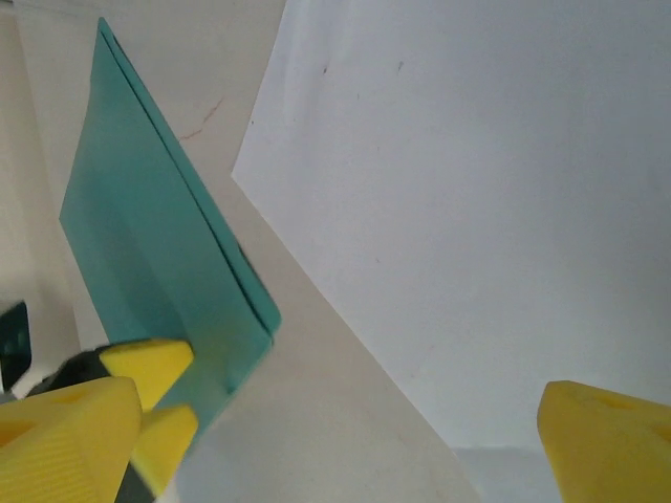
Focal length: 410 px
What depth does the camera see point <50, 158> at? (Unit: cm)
54.0 cm
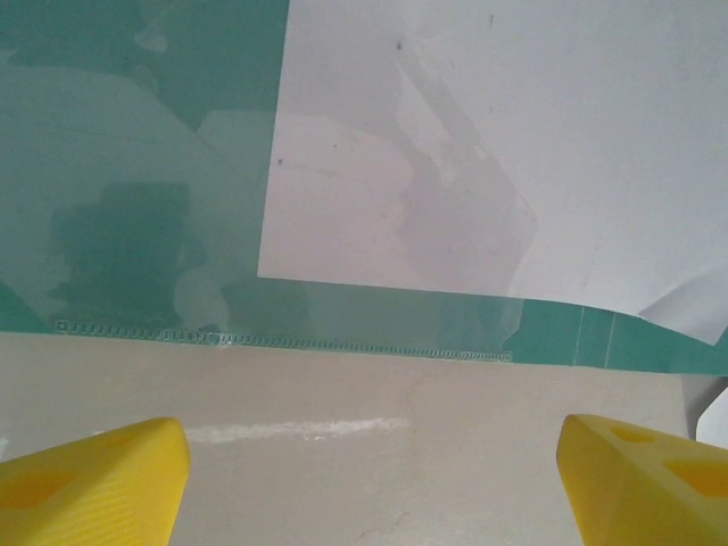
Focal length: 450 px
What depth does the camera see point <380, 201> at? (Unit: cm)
15.6 cm
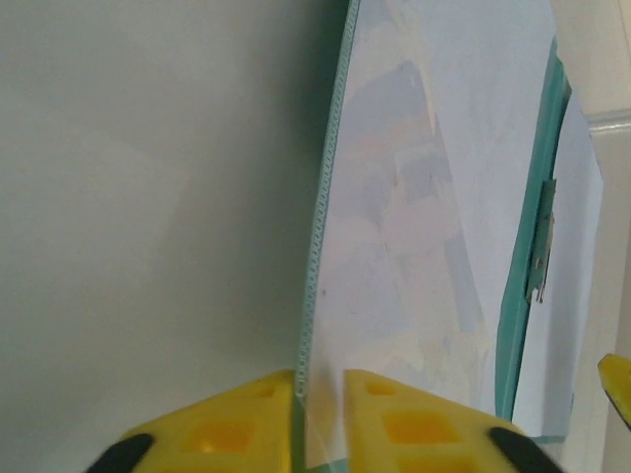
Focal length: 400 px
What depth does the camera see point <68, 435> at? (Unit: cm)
8.6 cm
